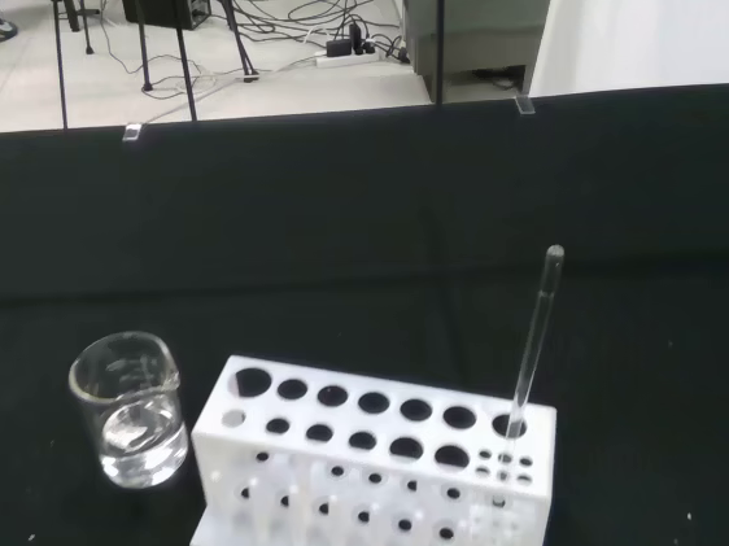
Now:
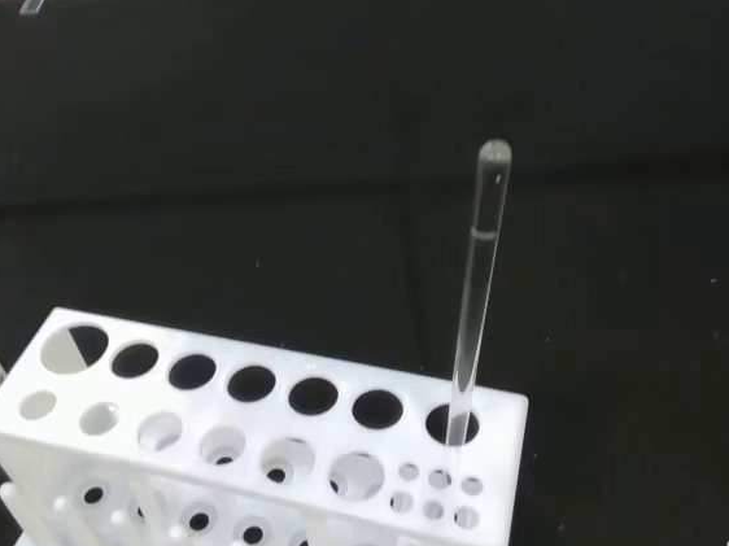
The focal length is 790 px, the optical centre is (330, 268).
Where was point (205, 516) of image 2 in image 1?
[329, 505]
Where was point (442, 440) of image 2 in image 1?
[504, 435]
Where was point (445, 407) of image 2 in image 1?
[505, 416]
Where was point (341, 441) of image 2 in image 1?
[439, 437]
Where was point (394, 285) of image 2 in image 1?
[443, 348]
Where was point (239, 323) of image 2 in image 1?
hidden
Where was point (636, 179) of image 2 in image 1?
[612, 272]
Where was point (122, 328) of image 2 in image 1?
[281, 369]
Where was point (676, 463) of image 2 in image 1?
[652, 466]
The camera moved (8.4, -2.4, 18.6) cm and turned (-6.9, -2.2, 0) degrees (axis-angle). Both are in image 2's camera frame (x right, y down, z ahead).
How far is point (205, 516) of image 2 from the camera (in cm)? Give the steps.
Same point in image 1: (329, 505)
Lens distortion: small
Without the rotation = (329, 505) rotated by (6.9, 2.2, 0) degrees = (359, 405)
Parallax in x = 359 − 205 = 154 px
Pixels from centre = 359 − 330 = 29 px
Depth = (focal length × move right − pixels from centre × move ahead) ÷ parallax = (790 × 8.4 − 29 × 18.6) ÷ 154 = (6636 − 539.4) ÷ 154 = 6096.6 ÷ 154 = 39.6 cm
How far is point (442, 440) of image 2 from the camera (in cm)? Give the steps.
Same point in image 1: (504, 435)
Lens distortion: small
Without the rotation = (504, 435) rotated by (6.9, 2.2, 0) degrees = (533, 339)
Parallax in y = 339 − 440 = -101 px
Pixels from centre = 339 − 268 = 71 px
Depth = (focal length × move down − pixels from centre × move ahead) ÷ parallax = (790 × (-2.4) − 71 × 18.6) ÷ (-101) = (-1896 − 1320.6) ÷ (-101) = -3216.6 ÷ (-101) = 31.8 cm
